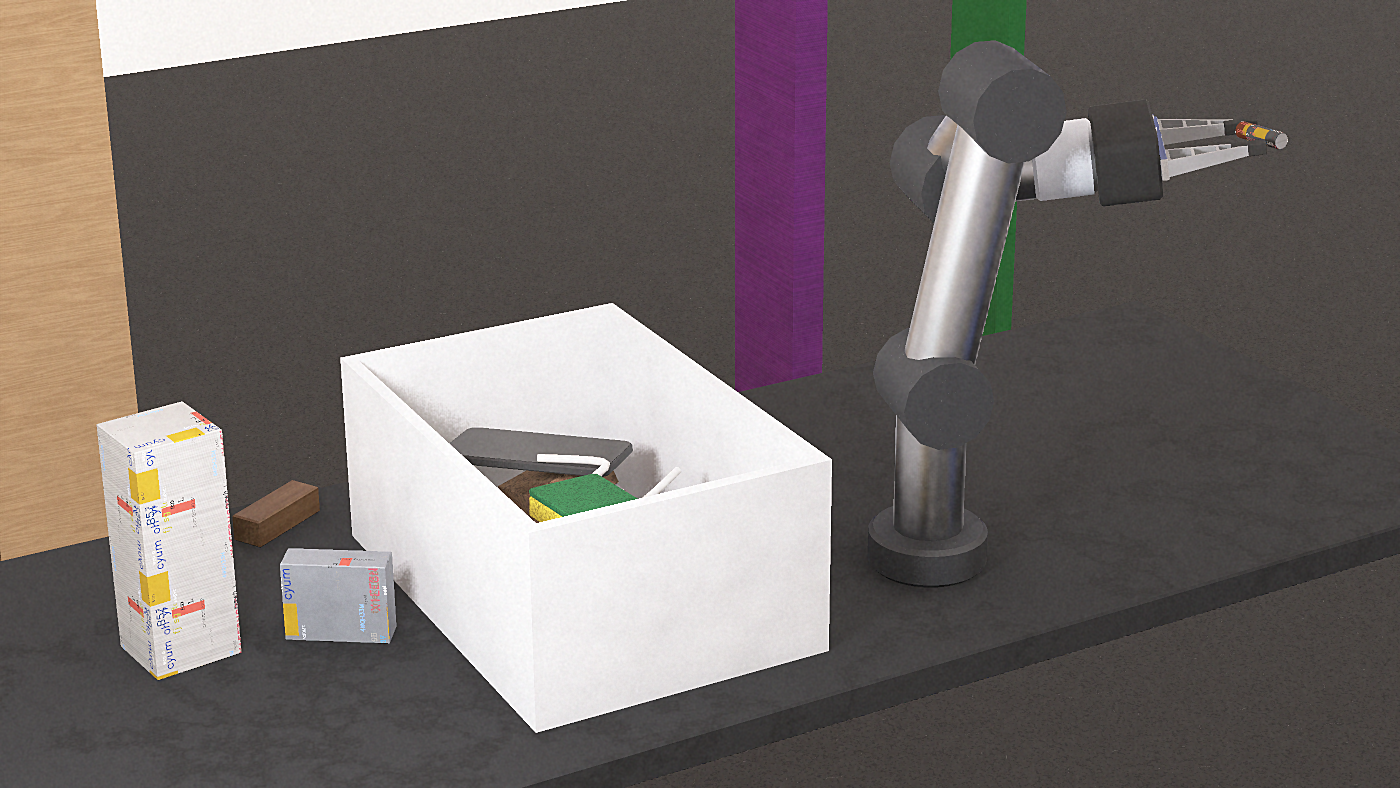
**How far back from the lens is the spot at (340, 474)?**
4.40m

**Range to the block at (276, 513)?**
2.23m

**camera to the box at (338, 595) distance pls**
2.05m

**Find out if the battery at (1262, 133) is farther than 2.6m from the camera**
no

